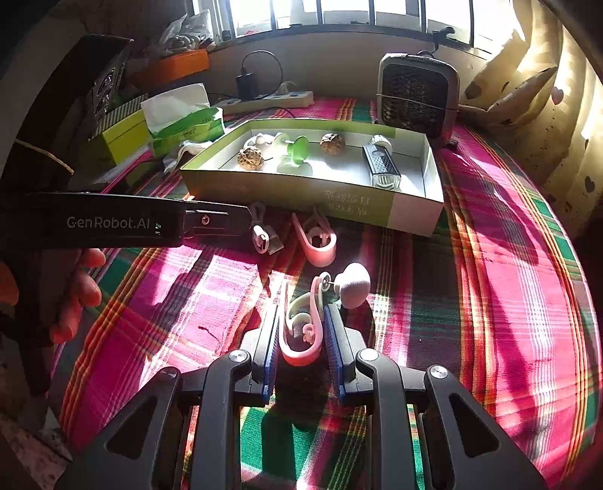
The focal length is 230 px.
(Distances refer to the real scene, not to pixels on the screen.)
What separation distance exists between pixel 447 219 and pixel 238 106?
1.652ft

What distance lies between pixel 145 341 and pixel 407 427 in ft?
0.526

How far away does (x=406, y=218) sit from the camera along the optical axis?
0.516ft

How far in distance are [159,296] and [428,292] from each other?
0.192 metres

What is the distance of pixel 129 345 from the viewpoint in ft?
0.409

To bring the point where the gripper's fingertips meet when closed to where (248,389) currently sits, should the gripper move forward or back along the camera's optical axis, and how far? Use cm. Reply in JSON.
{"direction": "back", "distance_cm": 6.4}

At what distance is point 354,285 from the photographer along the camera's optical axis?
0.393ft

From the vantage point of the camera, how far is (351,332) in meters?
0.092

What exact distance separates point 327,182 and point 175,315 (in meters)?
0.142

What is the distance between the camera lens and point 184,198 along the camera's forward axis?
0.231 meters

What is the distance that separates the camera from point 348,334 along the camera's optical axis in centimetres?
9.1

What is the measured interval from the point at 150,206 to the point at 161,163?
0.338 metres

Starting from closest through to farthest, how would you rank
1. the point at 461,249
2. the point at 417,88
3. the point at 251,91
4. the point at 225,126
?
the point at 461,249 → the point at 417,88 → the point at 225,126 → the point at 251,91

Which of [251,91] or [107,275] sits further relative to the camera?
[251,91]

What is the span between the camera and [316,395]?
10.2 centimetres

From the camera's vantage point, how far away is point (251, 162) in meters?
0.229

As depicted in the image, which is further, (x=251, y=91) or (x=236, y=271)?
(x=251, y=91)

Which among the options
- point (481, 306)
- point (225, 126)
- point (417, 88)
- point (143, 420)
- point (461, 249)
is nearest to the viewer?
point (143, 420)

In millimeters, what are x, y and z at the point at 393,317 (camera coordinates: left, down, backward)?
(-56, 38, -126)

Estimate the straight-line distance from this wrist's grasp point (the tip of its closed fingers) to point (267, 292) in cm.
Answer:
3.0

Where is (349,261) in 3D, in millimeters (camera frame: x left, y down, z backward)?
(-34, 6, -157)

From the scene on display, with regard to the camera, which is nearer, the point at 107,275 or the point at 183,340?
the point at 183,340

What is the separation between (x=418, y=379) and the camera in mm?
65

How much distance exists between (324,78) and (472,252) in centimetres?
59.1

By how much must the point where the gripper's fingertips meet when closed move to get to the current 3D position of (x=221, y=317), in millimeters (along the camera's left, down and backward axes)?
(51, 4, -8)

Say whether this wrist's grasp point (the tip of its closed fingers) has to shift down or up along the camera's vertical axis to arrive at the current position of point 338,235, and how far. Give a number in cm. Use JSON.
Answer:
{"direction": "up", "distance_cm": 4.9}

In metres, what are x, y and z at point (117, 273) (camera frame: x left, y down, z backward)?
(0.174, 0.020, -0.171)
